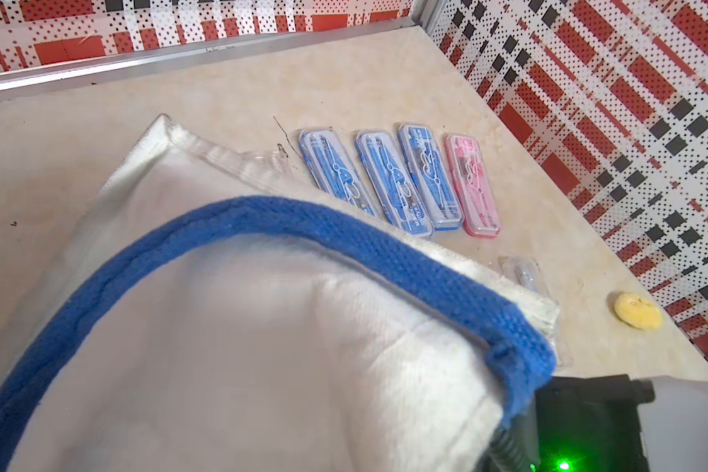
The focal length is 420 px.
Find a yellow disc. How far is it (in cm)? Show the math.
Pixel: (639, 312)
Endpoints: (615, 300), (661, 323)
Span in pixels = sqrt((661 - 615)**2 + (323 - 300)**2) = 51 px
Physical span ~ 7.0 cm
Distance from the camera = focal length * physical span / span in pixels = 420 * 7.0 / 51 = 57.6 cm
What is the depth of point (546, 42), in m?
0.673
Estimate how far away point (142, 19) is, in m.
0.517
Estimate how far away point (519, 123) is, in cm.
75.9
